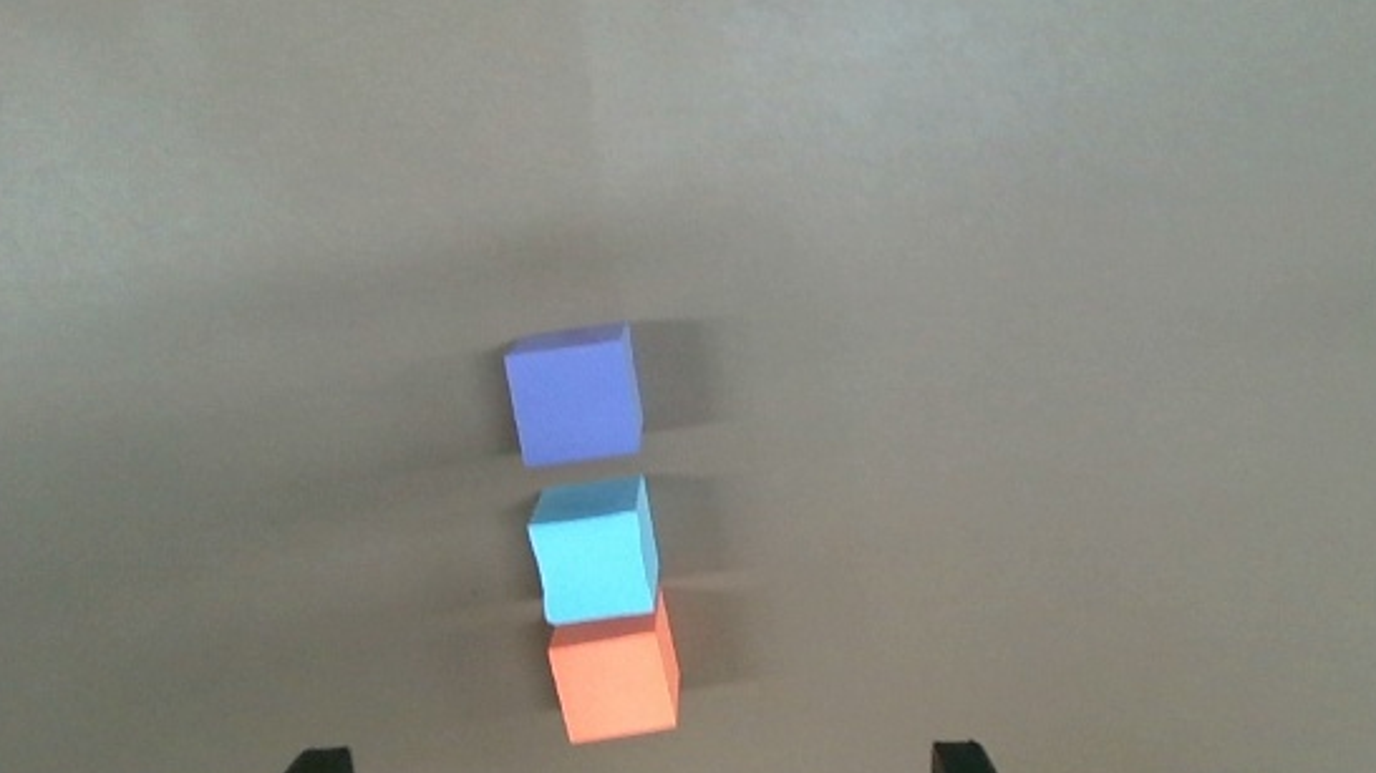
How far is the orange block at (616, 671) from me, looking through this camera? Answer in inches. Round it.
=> That's 22 in.
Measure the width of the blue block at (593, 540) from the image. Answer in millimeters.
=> Approximately 63 mm.
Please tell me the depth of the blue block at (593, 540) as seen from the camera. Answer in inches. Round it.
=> Close to 21 in.
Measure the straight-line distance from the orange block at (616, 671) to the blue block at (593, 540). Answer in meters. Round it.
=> About 0.08 m apart.
